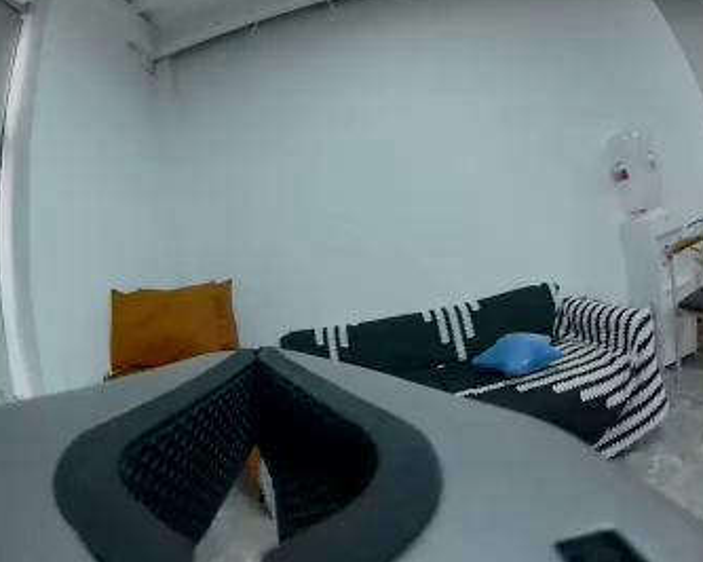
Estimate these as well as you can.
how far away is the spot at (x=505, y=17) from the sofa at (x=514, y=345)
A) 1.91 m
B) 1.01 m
A) 1.91 m
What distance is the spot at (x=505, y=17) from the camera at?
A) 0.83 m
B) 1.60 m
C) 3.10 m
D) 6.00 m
B) 1.60 m
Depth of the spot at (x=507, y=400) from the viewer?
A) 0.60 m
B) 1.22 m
B) 1.22 m
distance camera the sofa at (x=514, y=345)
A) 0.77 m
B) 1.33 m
B) 1.33 m
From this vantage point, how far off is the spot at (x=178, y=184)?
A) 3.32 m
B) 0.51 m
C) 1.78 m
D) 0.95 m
C) 1.78 m
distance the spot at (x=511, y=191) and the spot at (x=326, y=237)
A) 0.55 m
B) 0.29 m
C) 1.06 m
C) 1.06 m
